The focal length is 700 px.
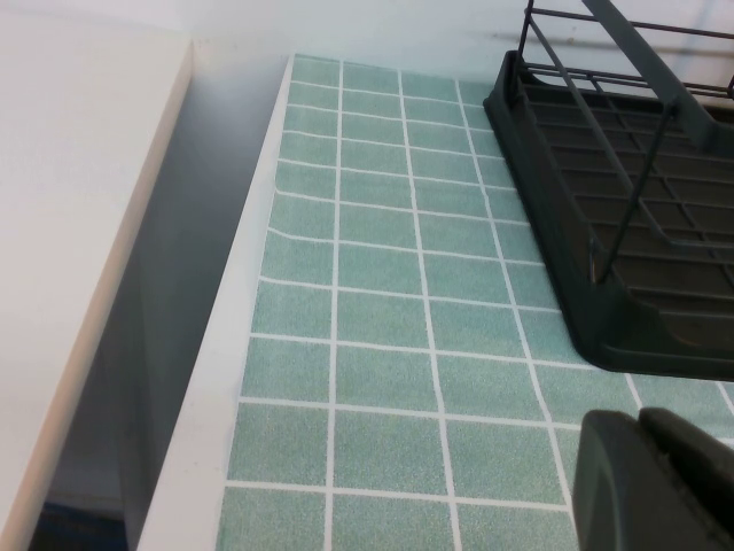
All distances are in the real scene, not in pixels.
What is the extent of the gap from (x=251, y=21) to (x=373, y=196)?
0.697 ft

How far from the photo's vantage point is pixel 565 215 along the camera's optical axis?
0.39m

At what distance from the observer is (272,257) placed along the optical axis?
355 mm

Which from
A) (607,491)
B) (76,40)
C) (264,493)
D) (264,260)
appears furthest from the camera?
(76,40)

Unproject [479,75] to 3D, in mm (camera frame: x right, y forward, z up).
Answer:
(89, 564, 167)

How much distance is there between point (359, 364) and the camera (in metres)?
0.31

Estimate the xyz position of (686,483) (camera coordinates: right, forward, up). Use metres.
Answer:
(0.041, 0.090, -0.026)

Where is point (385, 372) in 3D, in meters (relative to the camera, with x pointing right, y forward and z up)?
(0.007, 0.305, -0.040)

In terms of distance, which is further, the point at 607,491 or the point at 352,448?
the point at 352,448

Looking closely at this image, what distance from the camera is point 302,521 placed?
0.24 metres

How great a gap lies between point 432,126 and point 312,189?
132 mm

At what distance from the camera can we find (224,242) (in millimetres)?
649

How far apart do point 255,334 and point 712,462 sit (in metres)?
0.24

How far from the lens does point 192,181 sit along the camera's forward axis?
612mm

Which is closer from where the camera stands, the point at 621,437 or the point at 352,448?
the point at 621,437

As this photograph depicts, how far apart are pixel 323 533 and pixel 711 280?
0.25m

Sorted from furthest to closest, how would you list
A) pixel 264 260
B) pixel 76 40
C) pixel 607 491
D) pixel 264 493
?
1. pixel 76 40
2. pixel 264 260
3. pixel 264 493
4. pixel 607 491

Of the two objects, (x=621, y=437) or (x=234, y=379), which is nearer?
(x=621, y=437)

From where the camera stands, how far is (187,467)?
0.25m

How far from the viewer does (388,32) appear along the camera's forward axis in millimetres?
543

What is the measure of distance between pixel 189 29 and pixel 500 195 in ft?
0.91

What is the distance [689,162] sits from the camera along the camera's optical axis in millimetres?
494

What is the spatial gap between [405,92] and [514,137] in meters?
0.11
